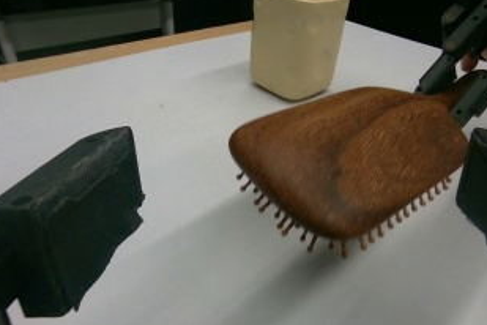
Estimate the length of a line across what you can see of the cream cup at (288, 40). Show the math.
Physical size ≈ 9.7 cm
Endpoints: (251, 38), (339, 45)
Apparent size = sqrt((339 - 251)^2 + (45 - 38)^2) = 88 px
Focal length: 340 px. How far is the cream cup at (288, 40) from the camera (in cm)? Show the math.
Distance = focal length * physical size / apparent size = 340 * 9.7 / 88 = 37.5 cm
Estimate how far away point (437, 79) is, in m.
0.230
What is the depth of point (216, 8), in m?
2.440
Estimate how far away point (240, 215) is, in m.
0.241
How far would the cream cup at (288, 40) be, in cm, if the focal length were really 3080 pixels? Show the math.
Distance = focal length * physical size / apparent size = 3080 * 9.7 / 88 = 339.5 cm
